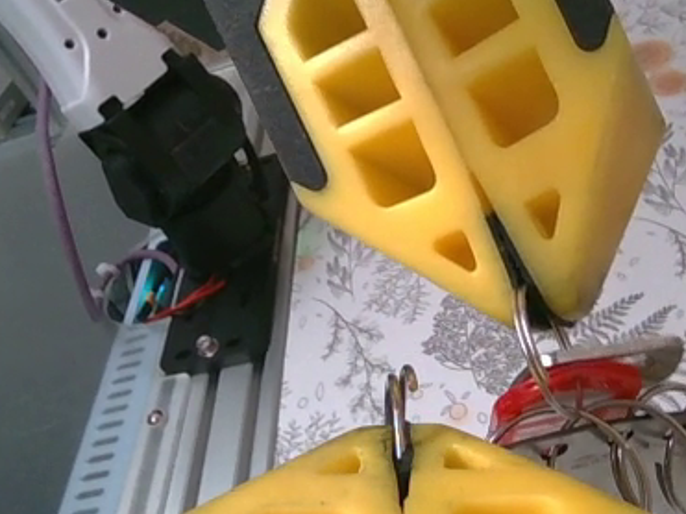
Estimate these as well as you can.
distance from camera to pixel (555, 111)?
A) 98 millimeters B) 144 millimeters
A
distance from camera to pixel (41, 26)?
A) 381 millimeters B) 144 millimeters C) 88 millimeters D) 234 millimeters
A
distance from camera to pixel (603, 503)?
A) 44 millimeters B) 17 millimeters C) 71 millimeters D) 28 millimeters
C
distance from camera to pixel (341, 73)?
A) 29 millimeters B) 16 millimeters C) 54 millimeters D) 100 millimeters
D
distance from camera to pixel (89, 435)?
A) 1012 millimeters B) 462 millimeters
B
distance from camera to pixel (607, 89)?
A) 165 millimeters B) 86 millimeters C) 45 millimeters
B
